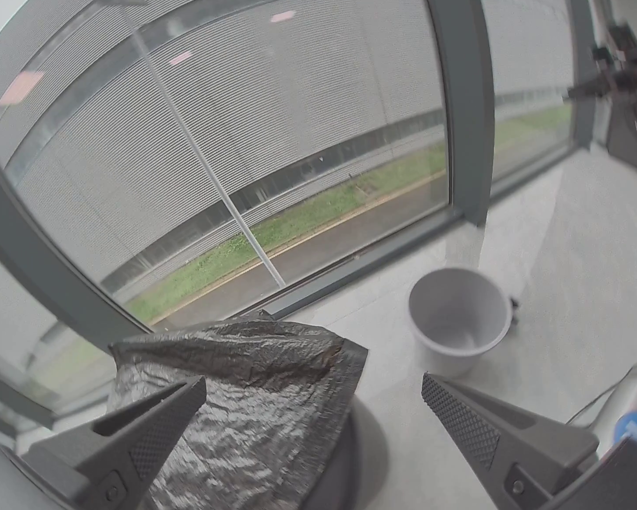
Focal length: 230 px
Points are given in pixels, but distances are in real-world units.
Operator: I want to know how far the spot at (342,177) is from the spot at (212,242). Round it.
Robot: Approx. 18 inches.
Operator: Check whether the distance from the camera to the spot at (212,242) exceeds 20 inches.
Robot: Yes.
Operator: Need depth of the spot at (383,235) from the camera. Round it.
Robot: Approx. 36 inches.
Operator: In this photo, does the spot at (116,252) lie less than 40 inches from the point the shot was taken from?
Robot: Yes.
